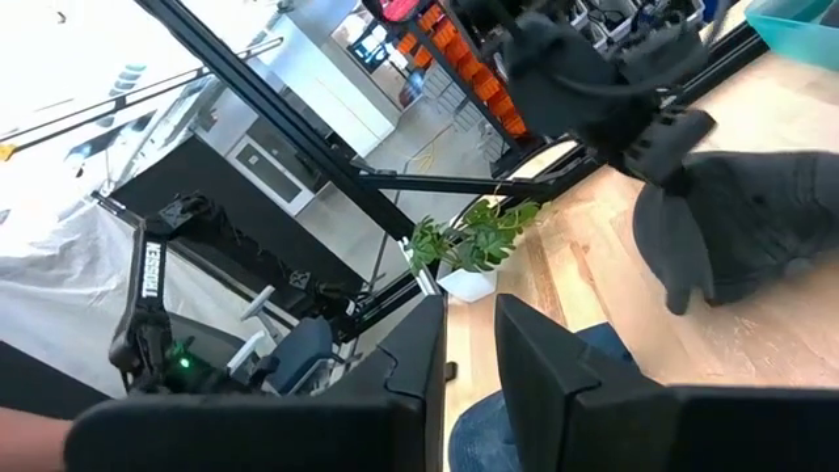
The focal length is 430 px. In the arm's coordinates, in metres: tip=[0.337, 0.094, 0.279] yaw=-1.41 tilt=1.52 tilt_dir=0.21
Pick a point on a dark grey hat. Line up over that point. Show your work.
Dark grey hat: at (729, 235)
Spot straight below the gripper: below the image
Offset right in the image: about 0.113 m
Offset up in the image: about 0.211 m
Image right, in the arm's axes = (cos(yaw), sin(yaw)) = (cos(-1.41), sin(-1.41)) = (0.160, -0.987)
Image up, in the arm's axes = (-sin(yaw), cos(yaw)) = (0.987, 0.160)
Move = offset right * image right + offset up * image up = 0.113 * (0.160, -0.987) + 0.211 * (0.987, 0.160) = (0.226, -0.078) m
Goal = tip + move = (0.337, 0.094) + (0.226, -0.078) = (0.563, 0.016) m
Distance to move = sqrt(0.226^2 + (-0.078)^2) = 0.239 m
Lined up before the move (within 0.02 m)? 0.239 >= 0.02, so no
